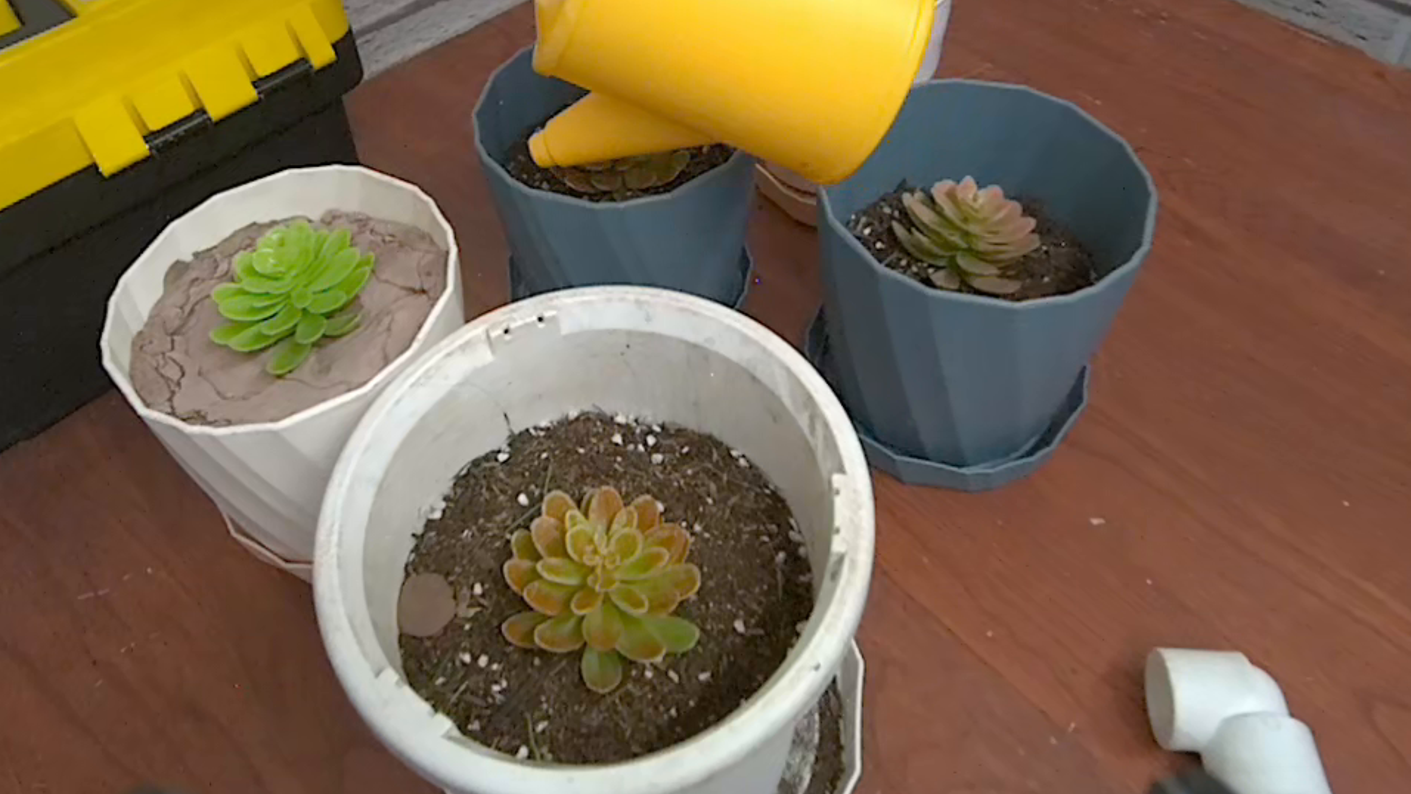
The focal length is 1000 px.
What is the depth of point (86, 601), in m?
0.440
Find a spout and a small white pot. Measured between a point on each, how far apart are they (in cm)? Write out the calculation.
Spout: at (574, 145), depth ≈ 39.9 cm
Small white pot: at (260, 465), depth ≈ 36.3 cm
Offset across the image ≈ 15.8 cm
Depth offset = 39.9 - 36.3 = 3.6 cm
Distance = √(offset across the image² + depth offset²) = √(15.8² + 3.6²) = 16.2 cm
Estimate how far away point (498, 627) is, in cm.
31.9
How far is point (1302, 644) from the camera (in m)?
0.407
